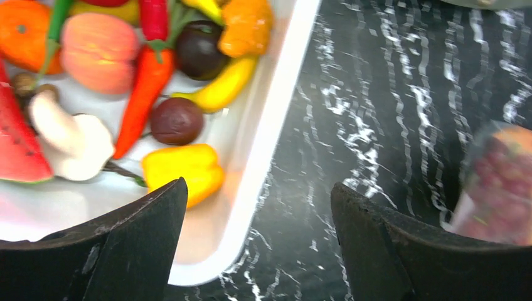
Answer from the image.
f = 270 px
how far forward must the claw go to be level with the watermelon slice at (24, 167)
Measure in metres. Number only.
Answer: 0.063
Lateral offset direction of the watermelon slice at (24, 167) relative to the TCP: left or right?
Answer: left
